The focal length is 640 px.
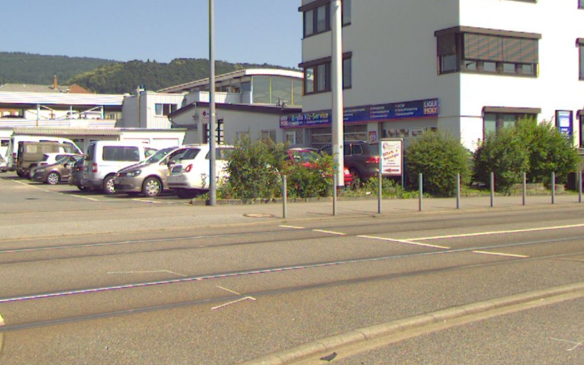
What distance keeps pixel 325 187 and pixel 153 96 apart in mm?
58263

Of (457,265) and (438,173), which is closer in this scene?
(457,265)

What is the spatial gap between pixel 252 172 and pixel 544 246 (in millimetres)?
8579

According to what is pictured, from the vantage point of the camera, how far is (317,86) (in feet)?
129

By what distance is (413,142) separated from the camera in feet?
72.5

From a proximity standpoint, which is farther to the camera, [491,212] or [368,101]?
[368,101]

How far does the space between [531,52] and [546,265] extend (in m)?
26.3

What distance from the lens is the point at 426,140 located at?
2191 centimetres

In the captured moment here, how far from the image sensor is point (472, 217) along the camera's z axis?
14.7 meters

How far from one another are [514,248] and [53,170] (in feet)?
78.7

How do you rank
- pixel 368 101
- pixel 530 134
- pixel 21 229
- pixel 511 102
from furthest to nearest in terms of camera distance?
1. pixel 368 101
2. pixel 511 102
3. pixel 530 134
4. pixel 21 229

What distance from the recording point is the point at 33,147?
33.0m

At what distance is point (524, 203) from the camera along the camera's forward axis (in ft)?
63.6

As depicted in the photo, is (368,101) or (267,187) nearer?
(267,187)

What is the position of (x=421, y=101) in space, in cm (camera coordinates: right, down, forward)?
(604, -374, 3199)

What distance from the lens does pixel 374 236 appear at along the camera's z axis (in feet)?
35.5

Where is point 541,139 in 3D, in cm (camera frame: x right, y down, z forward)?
(972, -172, 2754)

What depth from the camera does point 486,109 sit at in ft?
104

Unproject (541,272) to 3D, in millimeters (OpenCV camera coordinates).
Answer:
(2891, 1005, 8272)

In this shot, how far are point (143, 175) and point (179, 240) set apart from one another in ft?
33.2

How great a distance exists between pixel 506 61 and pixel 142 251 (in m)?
31.6

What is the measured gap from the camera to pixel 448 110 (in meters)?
30.8

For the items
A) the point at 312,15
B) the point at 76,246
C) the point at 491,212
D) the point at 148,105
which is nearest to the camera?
the point at 76,246
